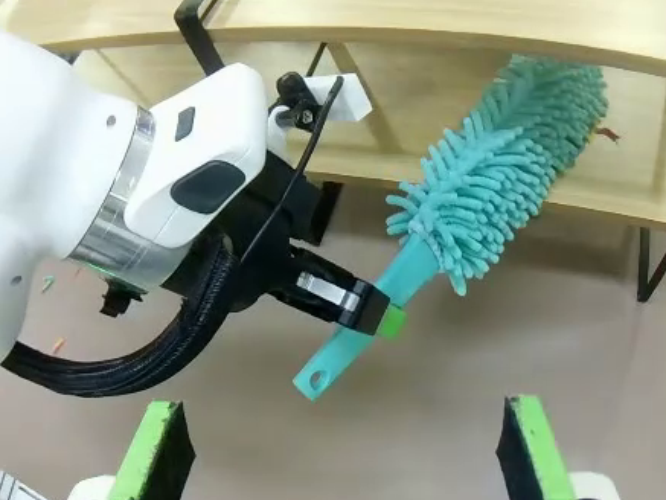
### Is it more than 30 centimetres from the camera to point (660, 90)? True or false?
true

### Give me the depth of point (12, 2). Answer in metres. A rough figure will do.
around 0.55 metres

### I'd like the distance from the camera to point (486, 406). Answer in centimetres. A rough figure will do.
around 54 centimetres

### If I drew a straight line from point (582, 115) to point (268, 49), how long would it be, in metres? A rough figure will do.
around 0.38 metres

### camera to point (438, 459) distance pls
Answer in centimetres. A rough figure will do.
around 53 centimetres

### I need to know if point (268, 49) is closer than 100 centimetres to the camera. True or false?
true

